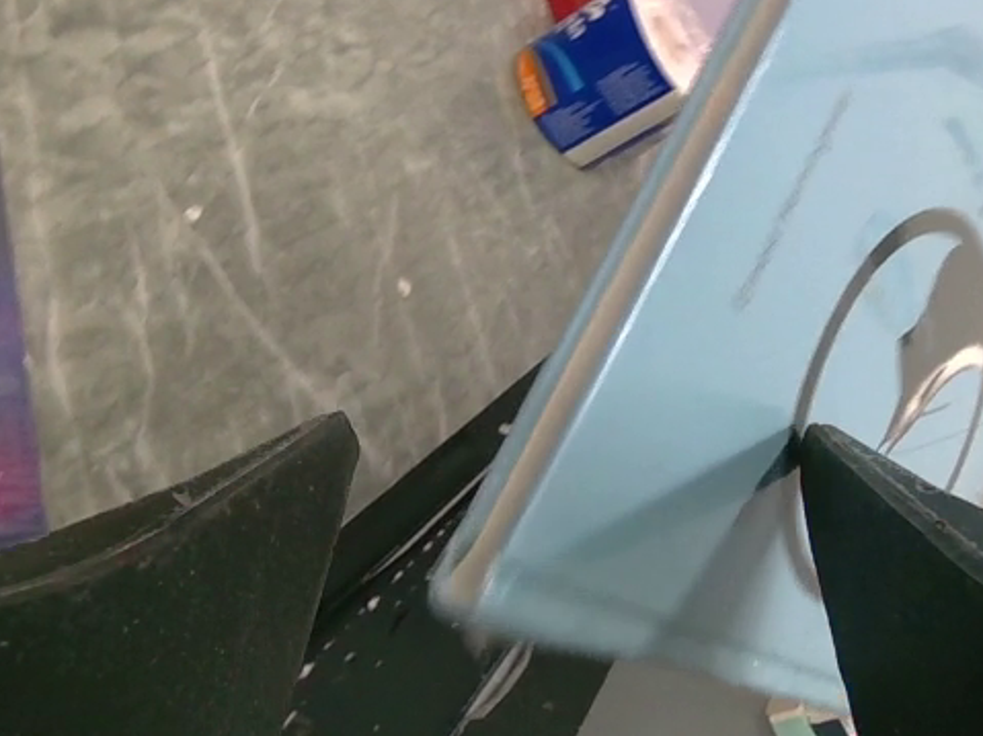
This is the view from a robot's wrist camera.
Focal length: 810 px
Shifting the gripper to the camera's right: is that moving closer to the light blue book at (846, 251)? Yes
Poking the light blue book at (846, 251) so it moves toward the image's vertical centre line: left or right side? Right
